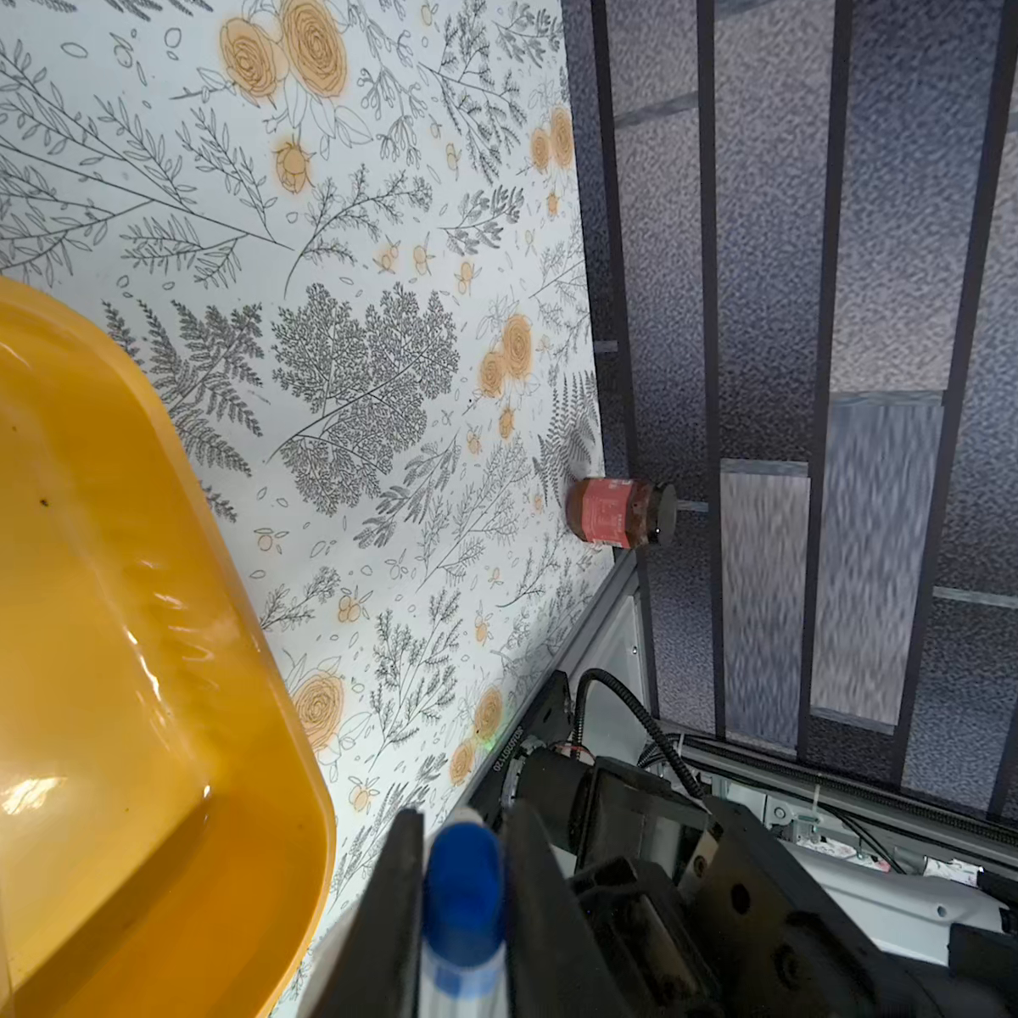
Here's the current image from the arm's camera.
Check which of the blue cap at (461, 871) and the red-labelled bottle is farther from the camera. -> red-labelled bottle
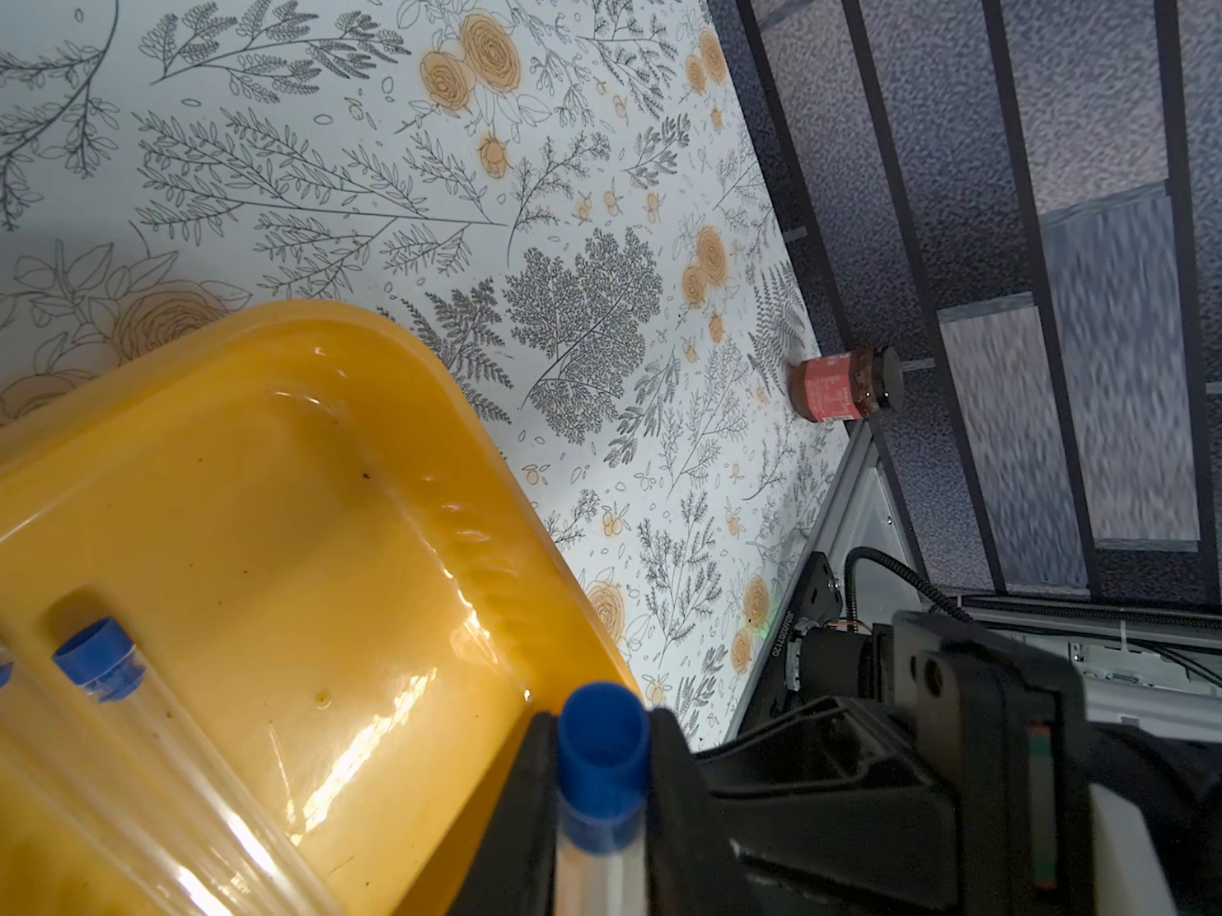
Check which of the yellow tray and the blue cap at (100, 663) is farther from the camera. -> yellow tray
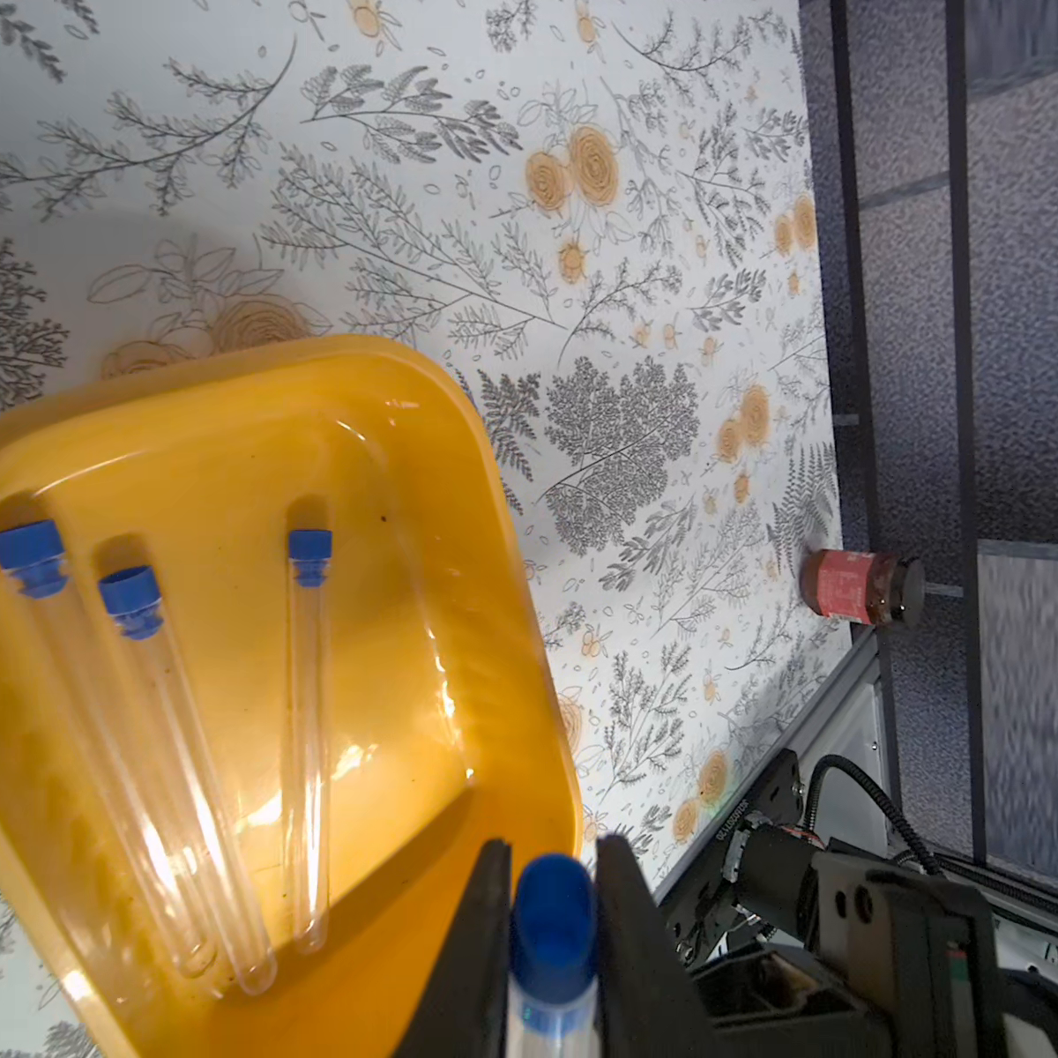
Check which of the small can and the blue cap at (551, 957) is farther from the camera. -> small can
